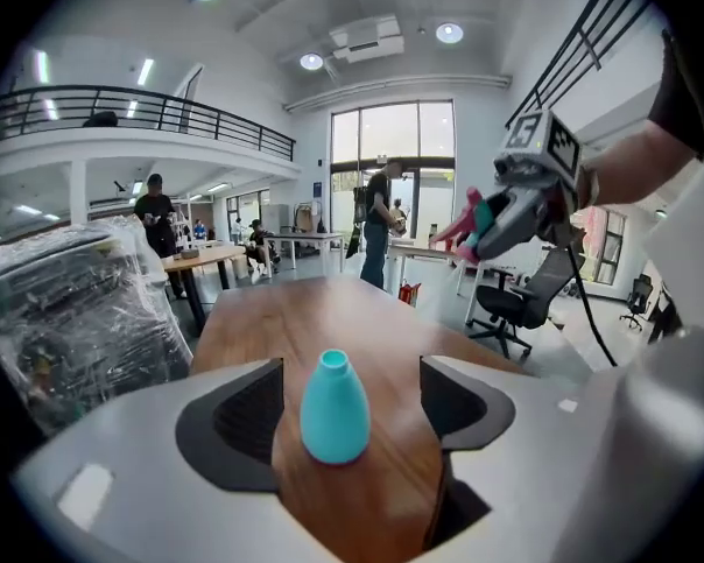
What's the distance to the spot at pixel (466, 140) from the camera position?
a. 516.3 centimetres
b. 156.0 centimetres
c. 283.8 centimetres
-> c
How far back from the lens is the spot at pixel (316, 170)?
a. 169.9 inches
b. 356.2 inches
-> a
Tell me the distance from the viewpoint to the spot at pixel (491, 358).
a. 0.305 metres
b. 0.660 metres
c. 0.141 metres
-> a
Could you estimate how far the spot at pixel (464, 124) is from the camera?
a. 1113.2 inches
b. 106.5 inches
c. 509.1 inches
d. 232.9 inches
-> b
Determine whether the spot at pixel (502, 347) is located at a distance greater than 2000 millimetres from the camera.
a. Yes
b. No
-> b
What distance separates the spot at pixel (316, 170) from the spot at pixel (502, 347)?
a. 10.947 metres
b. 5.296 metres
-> b
